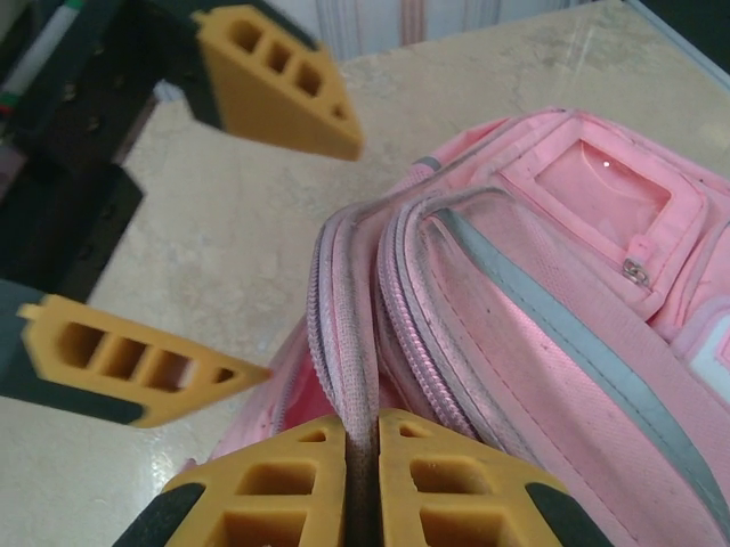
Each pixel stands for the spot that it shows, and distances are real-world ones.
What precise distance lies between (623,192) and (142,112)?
278 millimetres

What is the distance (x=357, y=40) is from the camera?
0.55 m

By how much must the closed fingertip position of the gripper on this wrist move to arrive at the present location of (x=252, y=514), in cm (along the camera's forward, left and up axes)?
(-3.4, 1.5, 0.1)

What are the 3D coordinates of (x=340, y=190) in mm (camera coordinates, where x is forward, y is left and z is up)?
(424, 21, 75)

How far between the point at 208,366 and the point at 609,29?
595mm

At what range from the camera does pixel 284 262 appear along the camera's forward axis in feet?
1.27

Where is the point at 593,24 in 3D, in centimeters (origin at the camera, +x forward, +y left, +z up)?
(52.3, -27.2, 29.0)

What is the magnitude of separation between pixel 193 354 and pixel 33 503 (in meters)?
0.28

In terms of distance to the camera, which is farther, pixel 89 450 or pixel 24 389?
pixel 89 450

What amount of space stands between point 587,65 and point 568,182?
0.926 ft

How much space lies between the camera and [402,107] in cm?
47.7

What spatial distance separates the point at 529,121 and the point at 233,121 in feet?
0.70

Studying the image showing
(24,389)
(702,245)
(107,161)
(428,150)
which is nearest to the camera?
(24,389)

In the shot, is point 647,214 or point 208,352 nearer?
point 208,352

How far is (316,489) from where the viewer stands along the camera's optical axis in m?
0.06

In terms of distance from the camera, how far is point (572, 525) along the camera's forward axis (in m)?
0.06

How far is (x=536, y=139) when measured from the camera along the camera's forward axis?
29.6 cm

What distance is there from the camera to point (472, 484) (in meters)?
0.07

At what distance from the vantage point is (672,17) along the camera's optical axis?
1.667 ft

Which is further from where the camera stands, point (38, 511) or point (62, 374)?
point (38, 511)

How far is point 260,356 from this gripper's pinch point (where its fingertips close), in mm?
262

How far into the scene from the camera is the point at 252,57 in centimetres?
14.3

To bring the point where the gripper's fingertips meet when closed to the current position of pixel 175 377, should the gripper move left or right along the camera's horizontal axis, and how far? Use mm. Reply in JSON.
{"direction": "left", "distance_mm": 54}

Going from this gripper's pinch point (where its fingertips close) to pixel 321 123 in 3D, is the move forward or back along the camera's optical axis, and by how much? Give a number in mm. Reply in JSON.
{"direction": "forward", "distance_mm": 62}

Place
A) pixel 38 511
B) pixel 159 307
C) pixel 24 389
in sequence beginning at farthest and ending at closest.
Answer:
pixel 159 307, pixel 38 511, pixel 24 389

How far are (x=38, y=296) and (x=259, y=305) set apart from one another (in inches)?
10.06

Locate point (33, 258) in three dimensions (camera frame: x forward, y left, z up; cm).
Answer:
(13.3, 9.9, 0.4)
